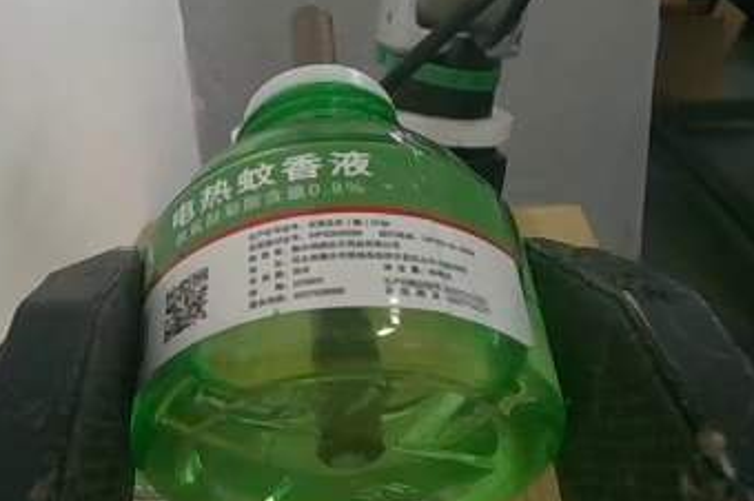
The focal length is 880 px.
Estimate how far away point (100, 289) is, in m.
0.081
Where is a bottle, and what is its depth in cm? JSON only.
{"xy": [347, 380], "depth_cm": 7.2}
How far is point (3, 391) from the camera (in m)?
0.068
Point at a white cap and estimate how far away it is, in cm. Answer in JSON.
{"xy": [313, 74], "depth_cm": 11.1}
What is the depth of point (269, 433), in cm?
7.9
